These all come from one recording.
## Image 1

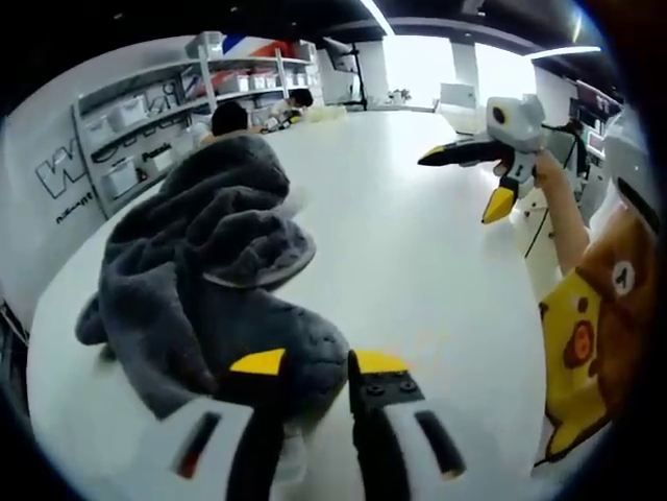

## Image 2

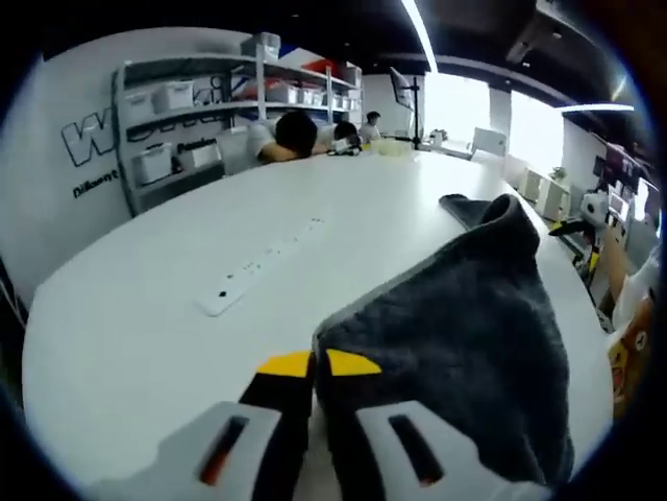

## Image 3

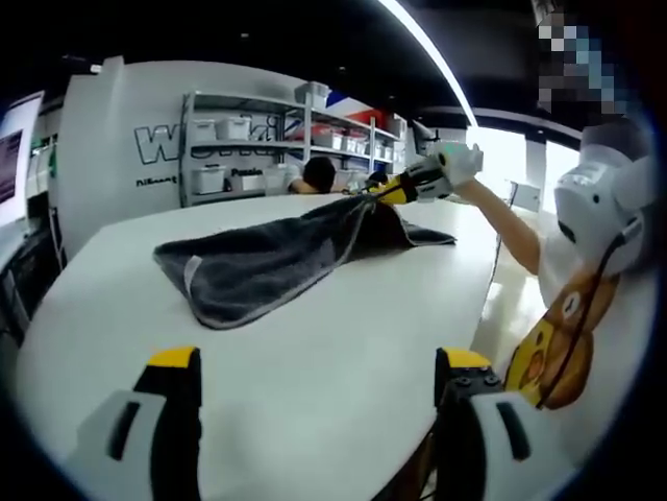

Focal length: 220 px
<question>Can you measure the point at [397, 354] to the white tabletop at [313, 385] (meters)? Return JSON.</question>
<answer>{"value_m": 0.08}</answer>
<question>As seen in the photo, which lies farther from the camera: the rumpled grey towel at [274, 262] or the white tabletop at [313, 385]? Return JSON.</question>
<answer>{"value": "rumpled grey towel"}</answer>
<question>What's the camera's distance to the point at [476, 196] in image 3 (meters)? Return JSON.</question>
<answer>{"value_m": 0.34}</answer>
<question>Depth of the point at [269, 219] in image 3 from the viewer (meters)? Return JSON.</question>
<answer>{"value_m": 0.70}</answer>
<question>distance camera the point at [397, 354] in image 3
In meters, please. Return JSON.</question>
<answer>{"value_m": 0.18}</answer>
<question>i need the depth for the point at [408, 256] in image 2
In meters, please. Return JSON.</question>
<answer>{"value_m": 0.31}</answer>
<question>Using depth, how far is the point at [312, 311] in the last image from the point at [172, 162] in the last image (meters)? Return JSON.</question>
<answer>{"value_m": 2.58}</answer>
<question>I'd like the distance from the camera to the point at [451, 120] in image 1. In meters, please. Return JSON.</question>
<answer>{"value_m": 4.01}</answer>
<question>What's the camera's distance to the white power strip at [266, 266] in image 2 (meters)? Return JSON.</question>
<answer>{"value_m": 0.31}</answer>
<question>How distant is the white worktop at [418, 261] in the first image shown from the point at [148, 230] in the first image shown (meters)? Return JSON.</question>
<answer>{"value_m": 0.29}</answer>
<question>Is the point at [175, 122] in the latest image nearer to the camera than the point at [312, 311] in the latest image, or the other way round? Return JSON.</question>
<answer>{"value": "point at [312, 311] in the latest image"}</answer>
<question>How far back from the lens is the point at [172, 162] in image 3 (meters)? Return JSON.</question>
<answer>{"value_m": 1.85}</answer>
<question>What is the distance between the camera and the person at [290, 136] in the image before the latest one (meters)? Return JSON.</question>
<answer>{"value_m": 1.10}</answer>
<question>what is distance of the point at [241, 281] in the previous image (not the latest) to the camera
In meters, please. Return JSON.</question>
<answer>{"value_m": 0.28}</answer>
